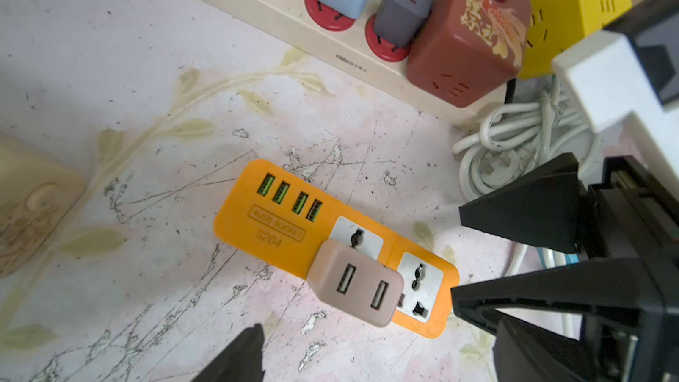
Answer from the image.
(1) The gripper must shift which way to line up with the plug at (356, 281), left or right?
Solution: Left, that's it.
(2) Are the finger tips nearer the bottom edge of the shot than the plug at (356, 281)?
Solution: Yes.
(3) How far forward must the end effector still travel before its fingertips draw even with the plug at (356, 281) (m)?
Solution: Roughly 0.037 m.
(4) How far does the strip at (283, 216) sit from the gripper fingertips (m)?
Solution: 0.099 m from the fingertips.
